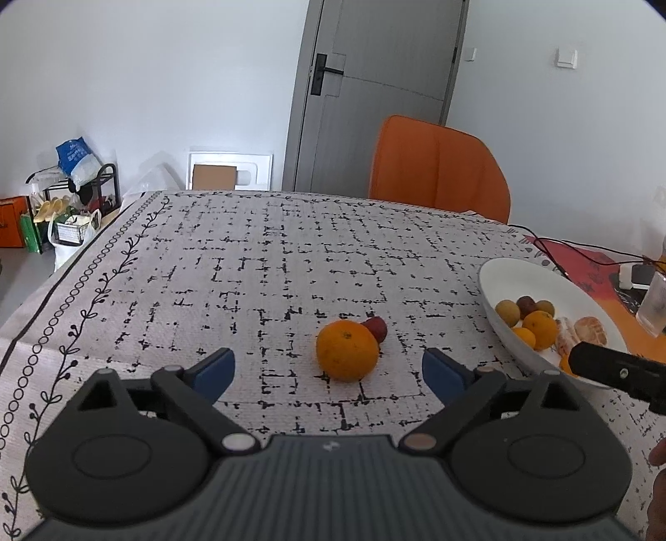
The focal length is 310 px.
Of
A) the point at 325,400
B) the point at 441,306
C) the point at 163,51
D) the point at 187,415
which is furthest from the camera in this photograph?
the point at 163,51

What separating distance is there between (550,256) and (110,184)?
6.423ft

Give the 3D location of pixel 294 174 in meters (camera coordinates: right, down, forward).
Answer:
(-0.200, -0.566, 1.631)

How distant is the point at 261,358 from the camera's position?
8.17 inches

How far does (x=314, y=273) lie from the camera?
29.7cm

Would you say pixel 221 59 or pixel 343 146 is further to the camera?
pixel 343 146

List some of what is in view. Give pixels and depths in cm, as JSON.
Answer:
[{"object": "orange", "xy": [348, 351], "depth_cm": 19.0}, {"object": "plate", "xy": [491, 283], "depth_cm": 29.2}]

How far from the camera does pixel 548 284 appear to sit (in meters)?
0.318

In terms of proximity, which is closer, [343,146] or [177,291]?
[177,291]

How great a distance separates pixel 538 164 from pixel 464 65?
830 mm

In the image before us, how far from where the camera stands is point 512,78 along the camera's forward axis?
991 millimetres

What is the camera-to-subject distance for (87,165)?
1197mm

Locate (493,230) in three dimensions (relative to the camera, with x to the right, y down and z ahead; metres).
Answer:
(0.294, -0.087, 0.502)

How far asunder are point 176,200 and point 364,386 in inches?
14.72

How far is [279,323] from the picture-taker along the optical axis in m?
0.235

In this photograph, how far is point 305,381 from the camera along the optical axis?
0.197 meters

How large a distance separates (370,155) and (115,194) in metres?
1.504

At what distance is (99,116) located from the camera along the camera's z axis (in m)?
1.189
